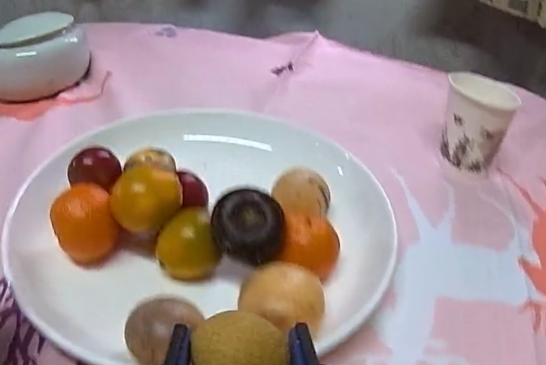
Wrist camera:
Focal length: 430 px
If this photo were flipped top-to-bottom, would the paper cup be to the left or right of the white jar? right
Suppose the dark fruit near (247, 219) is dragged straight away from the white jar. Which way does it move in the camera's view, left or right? right
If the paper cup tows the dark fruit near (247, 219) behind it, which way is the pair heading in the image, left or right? right
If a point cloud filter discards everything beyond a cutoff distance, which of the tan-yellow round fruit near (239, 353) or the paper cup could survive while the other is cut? the tan-yellow round fruit
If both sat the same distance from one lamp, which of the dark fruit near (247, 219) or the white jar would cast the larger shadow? the white jar
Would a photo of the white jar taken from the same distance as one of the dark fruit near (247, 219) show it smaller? no
